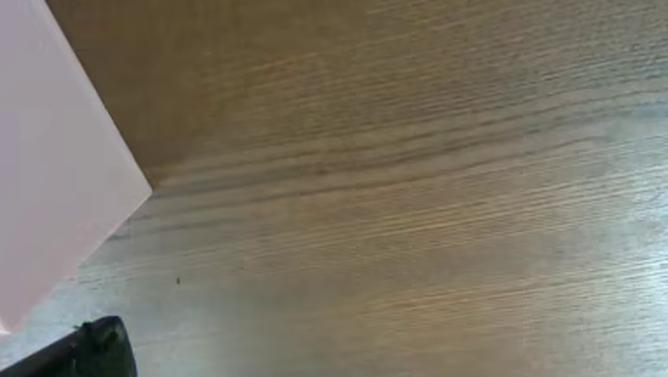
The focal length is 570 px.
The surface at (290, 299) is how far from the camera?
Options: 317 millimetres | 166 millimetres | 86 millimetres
317 millimetres
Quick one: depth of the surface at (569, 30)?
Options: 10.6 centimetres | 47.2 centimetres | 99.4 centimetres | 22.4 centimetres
22.4 centimetres
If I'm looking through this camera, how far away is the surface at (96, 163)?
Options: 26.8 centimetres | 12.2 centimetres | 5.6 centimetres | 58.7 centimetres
26.8 centimetres
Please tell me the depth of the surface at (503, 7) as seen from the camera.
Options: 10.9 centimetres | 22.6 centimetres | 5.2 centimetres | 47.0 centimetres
22.6 centimetres
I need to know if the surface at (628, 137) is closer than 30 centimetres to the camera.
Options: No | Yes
Yes
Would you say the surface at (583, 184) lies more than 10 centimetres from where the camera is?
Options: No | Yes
Yes
